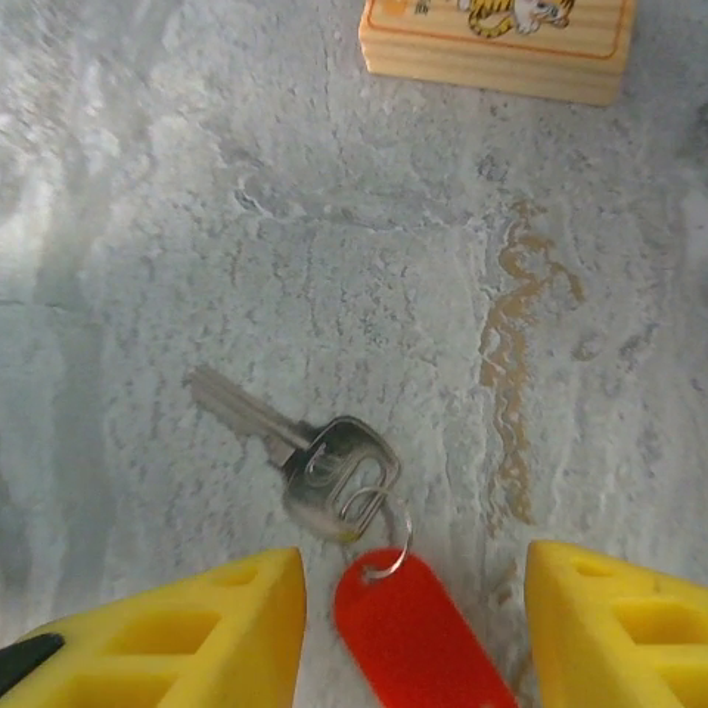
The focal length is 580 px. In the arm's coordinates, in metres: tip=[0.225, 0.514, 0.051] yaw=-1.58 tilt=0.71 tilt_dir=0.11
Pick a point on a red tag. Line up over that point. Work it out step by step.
Red tag: at (415, 642)
Spot straight below the gripper: (426, 560)
Error right in the image: about -0.002 m
Error up in the image: about -0.015 m
Image right, in the arm's axes = (cos(yaw), sin(yaw)) = (cos(-1.58), sin(-1.58)) = (-0.009, -1.000)
Image up, in the arm's axes = (-sin(yaw), cos(yaw)) = (1.000, -0.009)
Move = error right * image right + error up * image up = -0.002 * (-0.009, -1.000) + (-0.015) * (1.000, -0.009) = (-0.015, 0.002) m
Target = tip + move = (0.225, 0.514) + (-0.015, 0.002) = (0.210, 0.516) m
Distance to move = sqrt((-0.015)^2 + 0.002^2) = 0.015 m
Lined up already (within 0.02 m)? 0.015 < 0.02, so yes
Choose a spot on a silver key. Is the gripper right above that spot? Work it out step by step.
Silver key: at (322, 462)
Spot straight below the gripper: (426, 560)
Error right in the image: about -0.022 m
Error up in the image: about 0.021 m
Image right, in the arm's axes = (cos(yaw), sin(yaw)) = (cos(-1.58), sin(-1.58)) = (-0.009, -1.000)
Image up, in the arm's axes = (-sin(yaw), cos(yaw)) = (1.000, -0.009)
Move = error right * image right + error up * image up = -0.022 * (-0.009, -1.000) + 0.021 * (1.000, -0.009) = (0.021, 0.022) m
Target = tip + move = (0.225, 0.514) + (0.021, 0.022) = (0.246, 0.536) m
Distance to move = sqrt(0.021^2 + 0.022^2) = 0.030 m
Lined up (within 0.02 m)? 0.030 >= 0.02, so no
